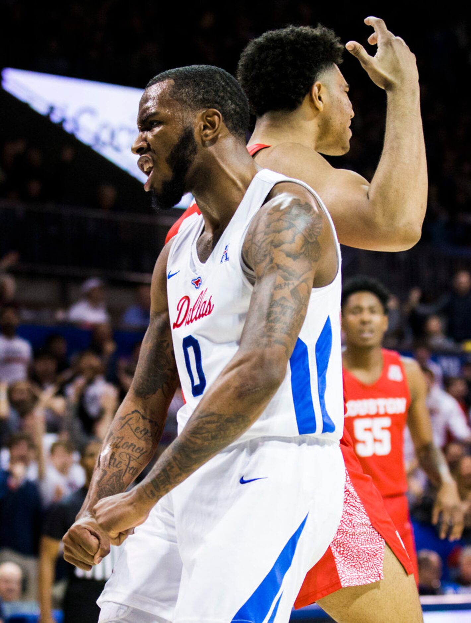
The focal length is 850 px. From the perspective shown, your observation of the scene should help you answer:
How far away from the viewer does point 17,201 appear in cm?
1038

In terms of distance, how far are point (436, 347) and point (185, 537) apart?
336 inches

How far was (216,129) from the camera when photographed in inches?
83.5

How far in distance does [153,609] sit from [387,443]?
2.34 m

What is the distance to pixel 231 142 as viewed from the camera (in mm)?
2150

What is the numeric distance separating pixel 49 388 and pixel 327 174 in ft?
18.9

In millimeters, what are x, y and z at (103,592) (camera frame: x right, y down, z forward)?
(-345, 738, 2225)

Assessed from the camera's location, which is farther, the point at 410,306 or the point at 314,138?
the point at 410,306

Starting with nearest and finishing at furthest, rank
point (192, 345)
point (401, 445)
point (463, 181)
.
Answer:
1. point (192, 345)
2. point (401, 445)
3. point (463, 181)

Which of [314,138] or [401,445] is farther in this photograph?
[401,445]

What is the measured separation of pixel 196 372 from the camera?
213 centimetres

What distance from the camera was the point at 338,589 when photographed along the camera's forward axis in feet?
7.53

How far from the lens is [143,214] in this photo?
12.5 meters

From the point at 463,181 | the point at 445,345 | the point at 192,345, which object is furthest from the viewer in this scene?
the point at 463,181

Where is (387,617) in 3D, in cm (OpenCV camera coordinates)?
(42, 84, 232)

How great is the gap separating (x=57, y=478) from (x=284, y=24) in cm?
996

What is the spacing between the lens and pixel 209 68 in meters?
2.17

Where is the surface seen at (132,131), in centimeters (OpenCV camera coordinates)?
(-152, -267, 1259)

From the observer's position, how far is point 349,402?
175 inches

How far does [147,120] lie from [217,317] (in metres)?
0.53

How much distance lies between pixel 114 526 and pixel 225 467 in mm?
291

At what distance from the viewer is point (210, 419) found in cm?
183

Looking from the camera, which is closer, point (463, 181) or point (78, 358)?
point (78, 358)
